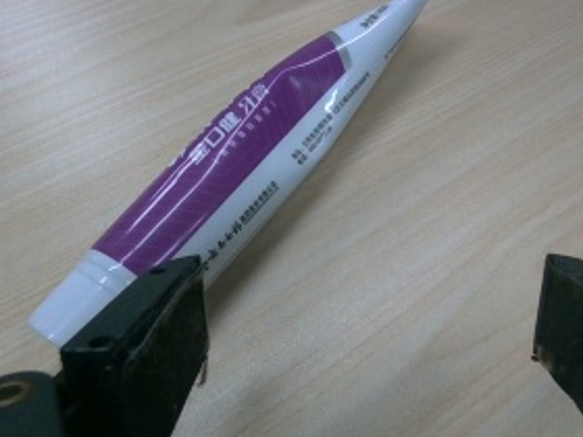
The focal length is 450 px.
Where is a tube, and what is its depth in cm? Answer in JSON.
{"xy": [225, 184], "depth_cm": 12.8}
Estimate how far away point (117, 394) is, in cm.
6.3
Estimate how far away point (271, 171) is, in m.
0.136
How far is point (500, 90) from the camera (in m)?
0.191
